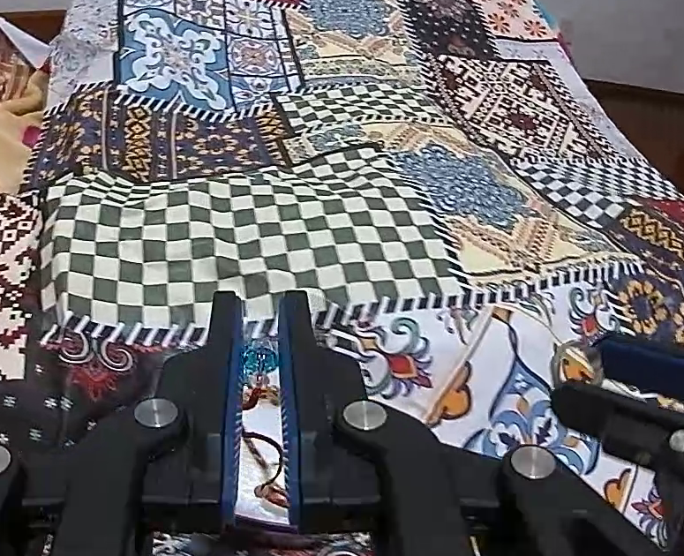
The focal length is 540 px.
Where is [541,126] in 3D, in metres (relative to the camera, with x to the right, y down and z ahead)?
(0.259, -0.181, 0.641)

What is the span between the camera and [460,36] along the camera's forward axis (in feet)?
2.293

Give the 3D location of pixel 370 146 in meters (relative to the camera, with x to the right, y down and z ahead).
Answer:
(0.025, -0.113, 0.461)

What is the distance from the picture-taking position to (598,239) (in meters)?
0.414

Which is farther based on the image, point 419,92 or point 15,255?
point 419,92

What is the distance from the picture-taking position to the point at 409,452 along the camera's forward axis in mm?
77

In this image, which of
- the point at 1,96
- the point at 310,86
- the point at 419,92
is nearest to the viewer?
the point at 310,86

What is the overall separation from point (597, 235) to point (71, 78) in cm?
54.2

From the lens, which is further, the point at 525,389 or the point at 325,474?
the point at 525,389

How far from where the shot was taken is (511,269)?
0.354 metres

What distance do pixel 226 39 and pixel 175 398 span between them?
57.6 cm

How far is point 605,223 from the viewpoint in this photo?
45.2 centimetres

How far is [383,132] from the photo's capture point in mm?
478

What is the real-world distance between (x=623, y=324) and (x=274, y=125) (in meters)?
0.365

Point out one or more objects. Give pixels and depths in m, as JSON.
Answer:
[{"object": "patchwork bedspread", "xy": [245, 240], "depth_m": 0.331}]

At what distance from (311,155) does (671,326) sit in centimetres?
32.7

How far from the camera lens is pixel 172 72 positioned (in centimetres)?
50.3

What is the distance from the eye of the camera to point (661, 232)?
405 mm
